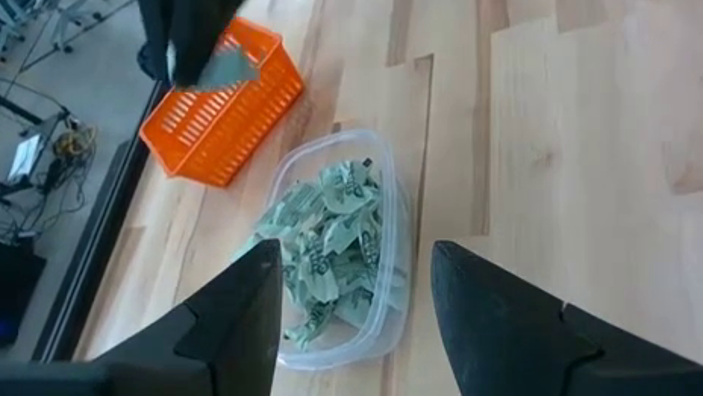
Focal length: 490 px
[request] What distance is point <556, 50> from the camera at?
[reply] Maybe 31.6 centimetres.
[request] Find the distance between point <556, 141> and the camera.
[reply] 28.9 centimetres, roughly.
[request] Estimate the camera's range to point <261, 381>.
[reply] Approximately 8.5 centimetres.
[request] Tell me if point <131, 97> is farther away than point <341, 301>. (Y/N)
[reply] Y
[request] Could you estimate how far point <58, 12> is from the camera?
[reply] It's 415.6 centimetres away.
